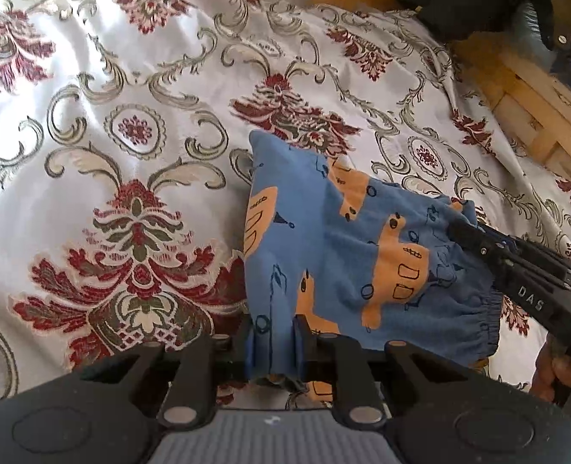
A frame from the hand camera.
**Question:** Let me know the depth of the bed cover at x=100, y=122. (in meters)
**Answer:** 0.253 meters.

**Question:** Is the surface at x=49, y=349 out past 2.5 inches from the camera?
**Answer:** Yes.

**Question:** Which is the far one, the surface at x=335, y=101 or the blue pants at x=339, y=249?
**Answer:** The surface at x=335, y=101.

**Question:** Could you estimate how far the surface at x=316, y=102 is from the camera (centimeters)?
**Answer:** 43.7 centimeters.

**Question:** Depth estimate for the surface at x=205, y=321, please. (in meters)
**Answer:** 0.182 meters.

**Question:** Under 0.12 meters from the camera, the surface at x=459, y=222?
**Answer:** No.

